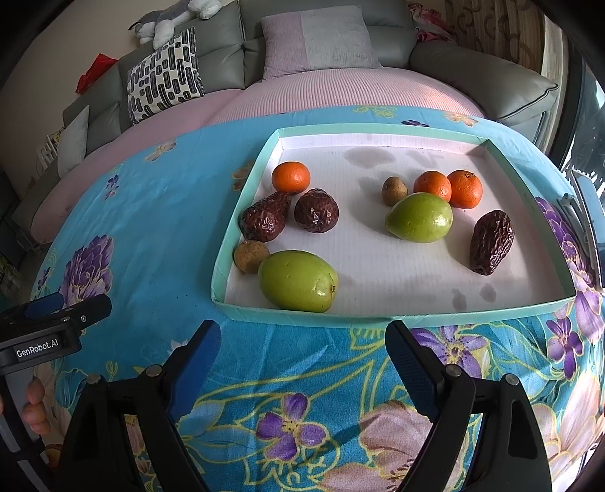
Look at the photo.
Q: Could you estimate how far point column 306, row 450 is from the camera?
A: ~10.1 cm
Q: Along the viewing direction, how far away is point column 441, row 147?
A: ~23.7 cm
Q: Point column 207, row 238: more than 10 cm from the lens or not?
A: Yep
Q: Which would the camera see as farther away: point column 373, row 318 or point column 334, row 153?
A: Point column 334, row 153
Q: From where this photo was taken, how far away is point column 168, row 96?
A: ~64.7 cm
